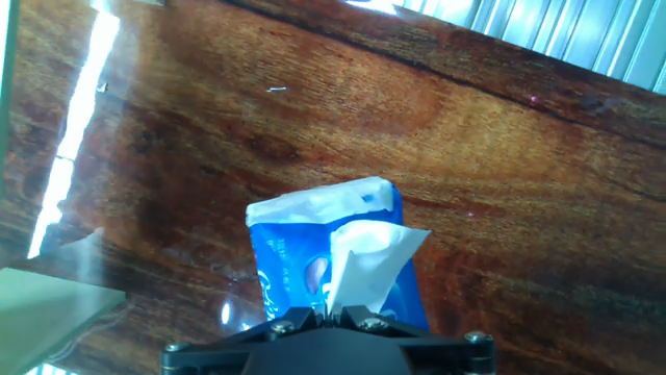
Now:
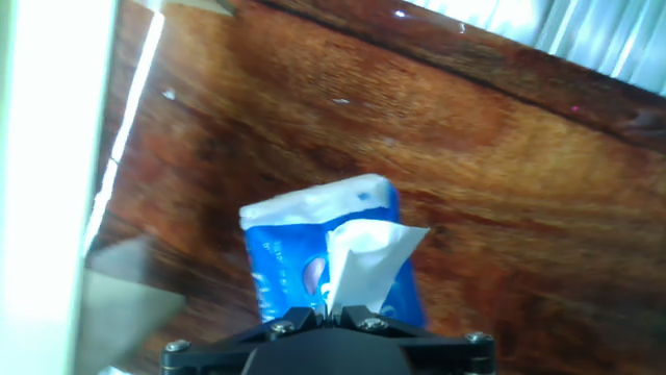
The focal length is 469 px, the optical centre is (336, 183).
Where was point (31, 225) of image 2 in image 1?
out of view
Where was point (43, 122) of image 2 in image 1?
out of view
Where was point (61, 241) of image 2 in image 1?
out of view
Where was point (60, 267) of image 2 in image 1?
out of view
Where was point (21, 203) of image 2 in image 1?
out of view
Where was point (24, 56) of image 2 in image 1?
out of view
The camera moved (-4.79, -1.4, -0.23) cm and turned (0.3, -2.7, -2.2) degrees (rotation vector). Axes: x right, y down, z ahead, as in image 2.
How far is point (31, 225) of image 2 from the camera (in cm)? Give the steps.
In image 1: out of view, so can't triangulate
Estimated depth ≈ 38.0 cm
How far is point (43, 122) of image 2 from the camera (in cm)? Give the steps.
In image 1: out of view, so can't triangulate
Estimated depth ≈ 36.9 cm
